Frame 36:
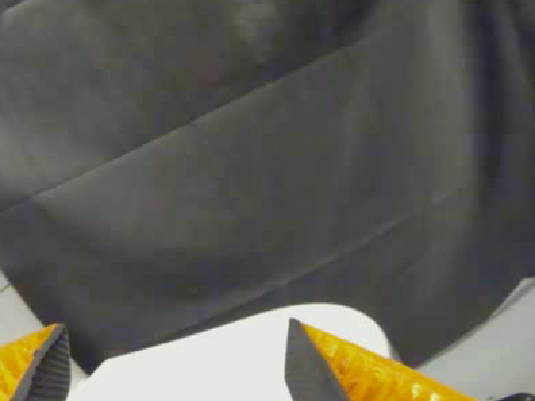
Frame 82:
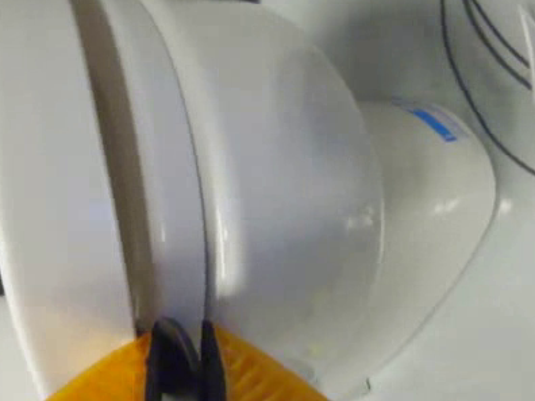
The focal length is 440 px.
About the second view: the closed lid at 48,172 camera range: 12.1 centimetres
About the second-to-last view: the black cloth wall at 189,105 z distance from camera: 73.7 centimetres
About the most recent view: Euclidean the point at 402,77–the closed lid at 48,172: 48.7 centimetres
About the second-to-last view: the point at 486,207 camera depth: 82.7 centimetres
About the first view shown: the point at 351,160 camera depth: 79.8 centimetres
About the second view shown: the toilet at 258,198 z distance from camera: 15.6 centimetres
